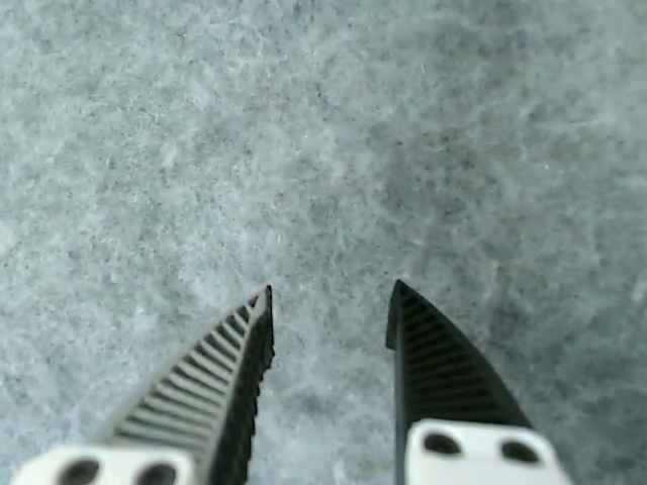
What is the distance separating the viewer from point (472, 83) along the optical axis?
5.46 inches

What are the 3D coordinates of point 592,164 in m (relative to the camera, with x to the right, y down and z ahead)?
(0.081, -0.022, 0.134)

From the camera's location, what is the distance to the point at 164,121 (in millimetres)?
150

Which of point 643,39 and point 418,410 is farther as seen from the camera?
point 643,39

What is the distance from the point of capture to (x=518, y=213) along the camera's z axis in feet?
0.45

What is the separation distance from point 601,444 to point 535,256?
0.193 feet

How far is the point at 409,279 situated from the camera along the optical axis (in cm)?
13.8

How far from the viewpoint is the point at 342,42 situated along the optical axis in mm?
143

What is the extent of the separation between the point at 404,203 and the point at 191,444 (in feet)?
0.29

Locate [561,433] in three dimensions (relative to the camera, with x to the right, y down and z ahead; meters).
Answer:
(0.073, 0.058, 0.136)

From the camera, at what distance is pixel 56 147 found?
15.2cm

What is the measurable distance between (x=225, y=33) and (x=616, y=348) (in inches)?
6.03

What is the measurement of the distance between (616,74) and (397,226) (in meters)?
0.08

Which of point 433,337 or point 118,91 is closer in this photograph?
point 433,337

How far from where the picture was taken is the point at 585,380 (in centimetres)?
13.6

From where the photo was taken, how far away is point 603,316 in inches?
5.32

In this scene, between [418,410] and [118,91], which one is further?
[118,91]

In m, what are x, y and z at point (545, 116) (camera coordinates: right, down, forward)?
(0.068, -0.036, 0.136)

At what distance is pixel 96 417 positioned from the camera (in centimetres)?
15.4

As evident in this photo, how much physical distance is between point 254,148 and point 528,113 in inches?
3.28
